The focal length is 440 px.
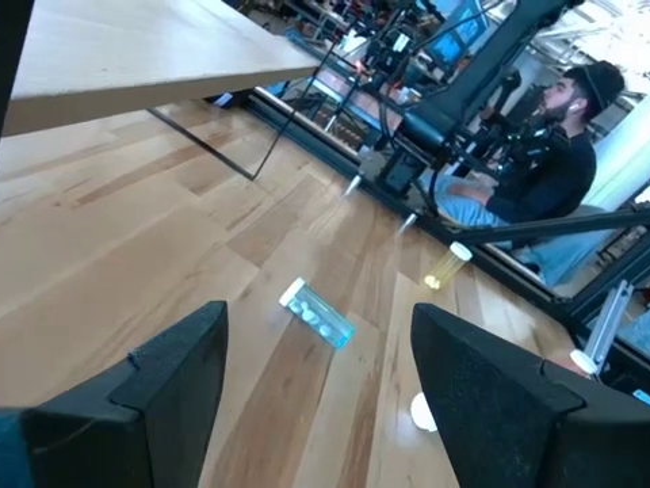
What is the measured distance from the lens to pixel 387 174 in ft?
2.38

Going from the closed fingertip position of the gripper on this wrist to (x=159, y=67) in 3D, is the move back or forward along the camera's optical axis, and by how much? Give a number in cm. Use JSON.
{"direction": "forward", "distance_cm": 7.6}

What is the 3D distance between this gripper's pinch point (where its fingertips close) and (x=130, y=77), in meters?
0.12

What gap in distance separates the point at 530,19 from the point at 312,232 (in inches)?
16.00

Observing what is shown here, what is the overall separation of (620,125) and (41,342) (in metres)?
3.90

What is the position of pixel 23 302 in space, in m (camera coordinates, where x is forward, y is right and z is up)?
(0.228, -0.167, -0.033)

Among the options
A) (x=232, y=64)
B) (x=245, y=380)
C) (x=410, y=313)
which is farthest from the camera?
(x=410, y=313)

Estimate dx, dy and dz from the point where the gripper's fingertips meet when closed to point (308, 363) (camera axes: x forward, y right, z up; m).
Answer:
(0.215, -0.014, -0.069)

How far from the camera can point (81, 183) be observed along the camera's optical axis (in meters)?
0.33

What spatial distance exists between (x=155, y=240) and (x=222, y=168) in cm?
18.7

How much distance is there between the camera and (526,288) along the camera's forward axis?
2.438 feet

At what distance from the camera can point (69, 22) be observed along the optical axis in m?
0.17

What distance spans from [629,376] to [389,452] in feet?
2.06

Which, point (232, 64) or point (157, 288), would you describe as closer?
point (232, 64)

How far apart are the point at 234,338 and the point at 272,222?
183mm

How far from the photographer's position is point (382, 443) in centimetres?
30.5

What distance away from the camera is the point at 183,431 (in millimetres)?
70

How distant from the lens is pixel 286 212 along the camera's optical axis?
19.72 inches

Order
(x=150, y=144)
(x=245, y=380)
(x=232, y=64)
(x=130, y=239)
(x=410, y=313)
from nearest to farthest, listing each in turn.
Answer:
(x=232, y=64), (x=245, y=380), (x=130, y=239), (x=150, y=144), (x=410, y=313)

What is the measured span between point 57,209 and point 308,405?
22.3 cm

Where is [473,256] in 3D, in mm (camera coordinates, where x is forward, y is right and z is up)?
(734, 239, -21)

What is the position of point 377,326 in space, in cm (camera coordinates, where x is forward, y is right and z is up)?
(42.1, 4.8, -7.8)

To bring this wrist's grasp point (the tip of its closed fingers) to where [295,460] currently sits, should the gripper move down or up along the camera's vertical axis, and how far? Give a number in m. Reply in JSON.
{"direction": "down", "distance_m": 0.107}

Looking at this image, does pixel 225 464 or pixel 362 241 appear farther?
pixel 362 241

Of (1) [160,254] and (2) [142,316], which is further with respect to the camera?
(1) [160,254]

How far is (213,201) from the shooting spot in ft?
1.41

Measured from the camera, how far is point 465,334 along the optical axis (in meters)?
0.09
